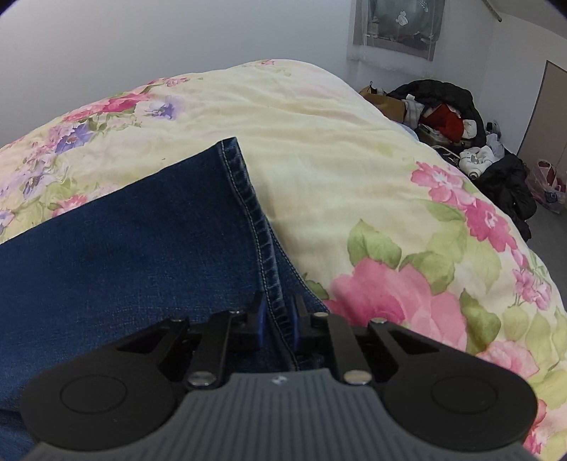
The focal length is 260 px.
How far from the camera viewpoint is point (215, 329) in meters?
0.082

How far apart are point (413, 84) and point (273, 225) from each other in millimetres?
2088

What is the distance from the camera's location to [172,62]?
1287 millimetres

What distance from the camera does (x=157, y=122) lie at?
36.4 cm

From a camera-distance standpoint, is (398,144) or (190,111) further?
(190,111)

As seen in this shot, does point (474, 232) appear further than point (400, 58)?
No

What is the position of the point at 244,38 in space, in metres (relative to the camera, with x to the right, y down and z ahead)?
(-0.233, -1.255, 1.302)

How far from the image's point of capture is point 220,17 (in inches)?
45.74

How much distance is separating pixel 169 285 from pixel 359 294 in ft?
0.411

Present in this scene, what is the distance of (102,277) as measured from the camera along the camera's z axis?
0.544 ft

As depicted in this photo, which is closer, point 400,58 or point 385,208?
point 385,208

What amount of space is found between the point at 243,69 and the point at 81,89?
5.024 feet

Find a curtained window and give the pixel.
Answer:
(400, 25)

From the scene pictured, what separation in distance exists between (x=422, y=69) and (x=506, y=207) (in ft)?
4.893

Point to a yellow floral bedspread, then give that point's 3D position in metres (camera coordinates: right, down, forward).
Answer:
(319, 149), at (0.041, -0.100, 0.281)

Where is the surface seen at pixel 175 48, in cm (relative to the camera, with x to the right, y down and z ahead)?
(-65.3, -117.4, 122.4)

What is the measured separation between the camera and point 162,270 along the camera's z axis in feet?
0.552

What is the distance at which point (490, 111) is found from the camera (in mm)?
1746

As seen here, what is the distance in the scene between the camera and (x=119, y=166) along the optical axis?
0.265 meters
